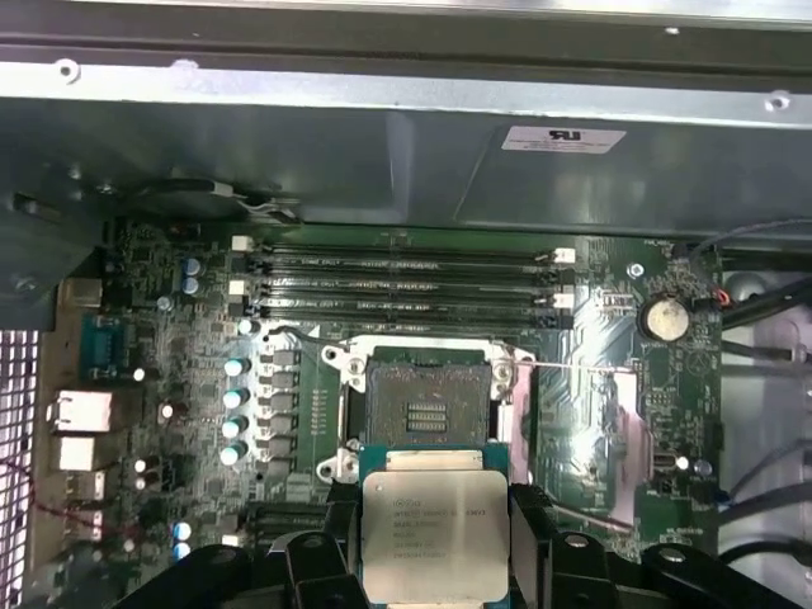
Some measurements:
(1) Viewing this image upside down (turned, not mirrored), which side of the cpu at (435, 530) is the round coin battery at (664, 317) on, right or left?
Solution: Left
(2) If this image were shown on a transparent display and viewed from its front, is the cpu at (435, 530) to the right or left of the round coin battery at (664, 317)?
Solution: Left
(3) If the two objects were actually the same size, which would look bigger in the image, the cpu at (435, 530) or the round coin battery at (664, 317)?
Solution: The cpu
